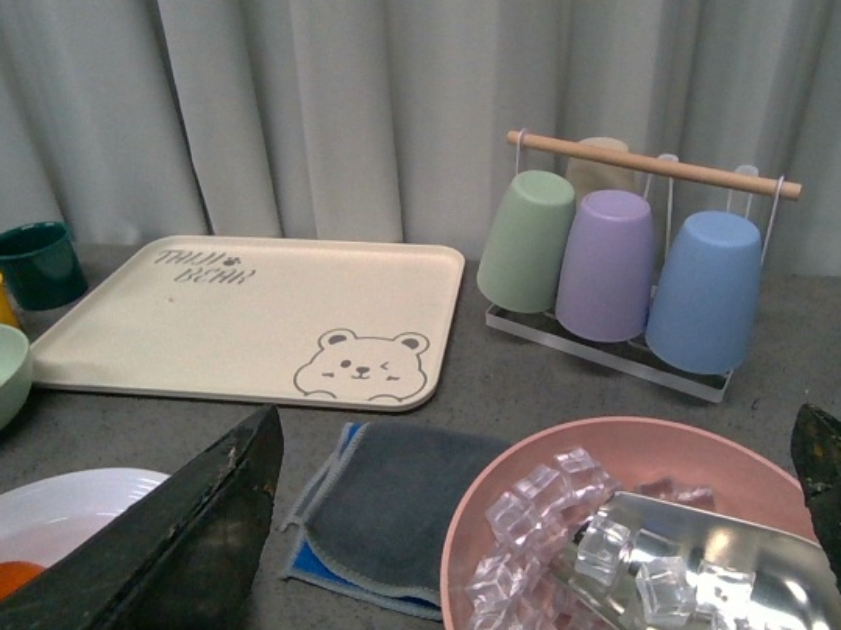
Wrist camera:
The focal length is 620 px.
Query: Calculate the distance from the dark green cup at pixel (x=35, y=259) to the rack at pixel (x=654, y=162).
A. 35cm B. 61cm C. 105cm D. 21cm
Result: B. 61cm
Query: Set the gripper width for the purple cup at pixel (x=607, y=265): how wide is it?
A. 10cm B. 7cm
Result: B. 7cm
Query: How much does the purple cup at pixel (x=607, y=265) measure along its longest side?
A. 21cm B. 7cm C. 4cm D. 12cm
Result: D. 12cm
